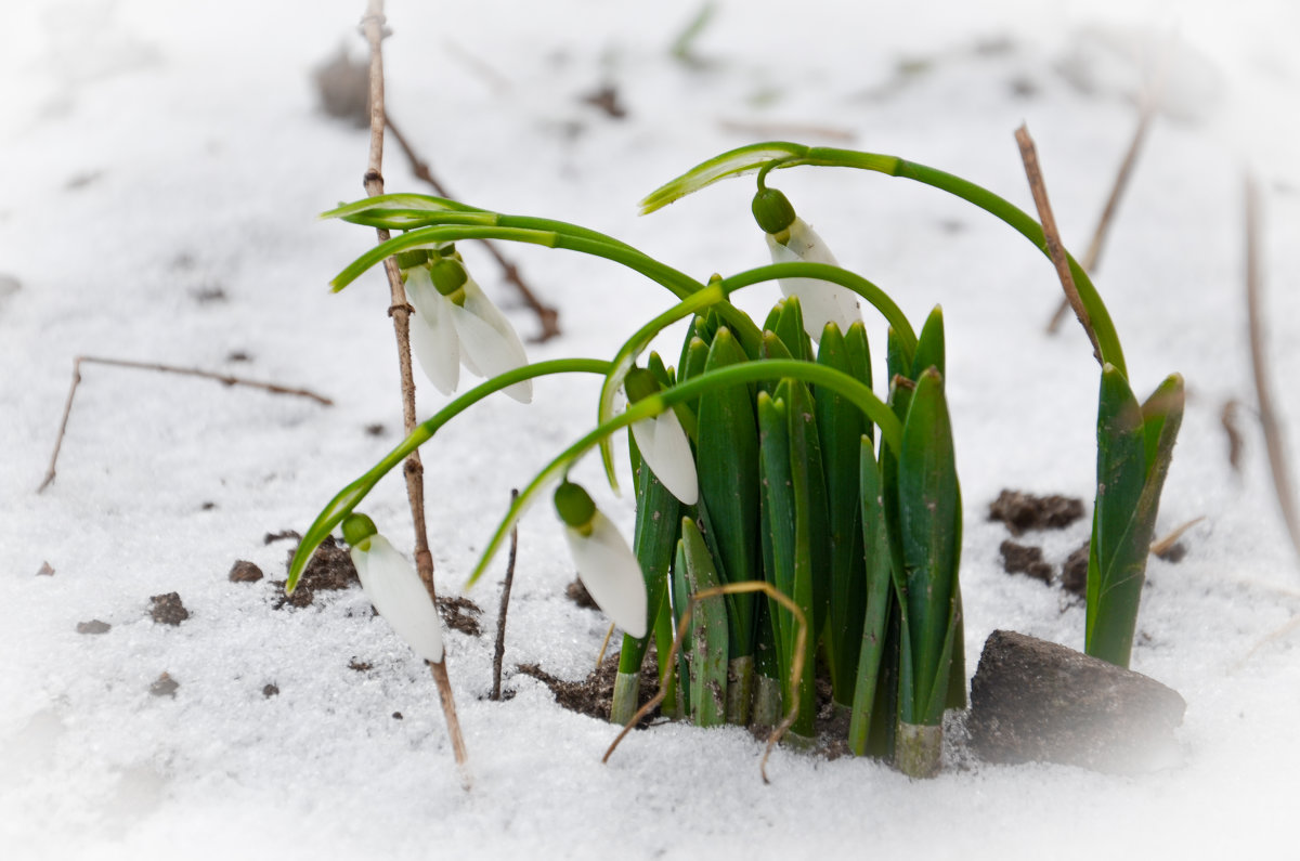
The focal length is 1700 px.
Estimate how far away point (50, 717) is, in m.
0.294
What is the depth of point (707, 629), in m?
0.286
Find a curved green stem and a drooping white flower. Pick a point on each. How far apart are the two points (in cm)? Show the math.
Curved green stem: pixel (891, 168), depth ≈ 26.6 cm
Drooping white flower: pixel (805, 250), depth ≈ 27.8 cm
Gap across the image ≈ 1.7 cm
Depth gap = 27.8 − 26.6 = 1.2 cm
Total distance = √(gap across the image² + depth gap²) = √(1.7² + 1.2²) = 2.1 cm
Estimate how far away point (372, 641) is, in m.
0.320
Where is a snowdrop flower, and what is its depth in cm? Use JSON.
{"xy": [603, 559], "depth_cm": 24.5}
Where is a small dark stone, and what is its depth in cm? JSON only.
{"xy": [1068, 709], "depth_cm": 28.7}
